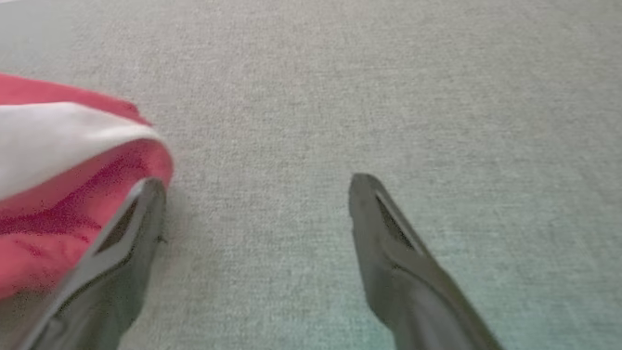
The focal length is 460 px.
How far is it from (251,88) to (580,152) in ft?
0.424

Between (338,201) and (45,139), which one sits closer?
(45,139)

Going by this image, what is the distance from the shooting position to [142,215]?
0.091 meters

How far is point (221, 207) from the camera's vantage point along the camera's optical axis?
0.158 metres

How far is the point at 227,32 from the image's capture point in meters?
0.245

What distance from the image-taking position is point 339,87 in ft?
0.666

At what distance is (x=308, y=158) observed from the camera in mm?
174

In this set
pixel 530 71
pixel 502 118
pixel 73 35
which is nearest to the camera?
pixel 502 118

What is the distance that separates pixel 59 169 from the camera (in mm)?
123

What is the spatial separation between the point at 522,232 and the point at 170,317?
110 mm

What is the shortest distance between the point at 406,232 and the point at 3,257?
111mm

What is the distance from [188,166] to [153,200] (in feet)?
0.251

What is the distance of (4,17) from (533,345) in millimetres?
364

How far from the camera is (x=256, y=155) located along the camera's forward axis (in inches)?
6.89

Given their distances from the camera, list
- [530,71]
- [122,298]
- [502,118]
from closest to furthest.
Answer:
[122,298]
[502,118]
[530,71]

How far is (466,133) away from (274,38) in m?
0.110

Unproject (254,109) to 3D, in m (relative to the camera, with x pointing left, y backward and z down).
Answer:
(0.024, -0.195, -0.028)

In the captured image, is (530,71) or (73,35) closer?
(530,71)

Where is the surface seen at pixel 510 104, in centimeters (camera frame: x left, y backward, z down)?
(-7.8, -19.1, -2.8)

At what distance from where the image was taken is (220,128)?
187 mm

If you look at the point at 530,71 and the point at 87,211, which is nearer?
the point at 87,211

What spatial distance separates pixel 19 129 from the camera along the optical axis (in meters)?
0.121

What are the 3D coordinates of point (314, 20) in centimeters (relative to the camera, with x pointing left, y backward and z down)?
(-0.2, -24.9, -8.4)
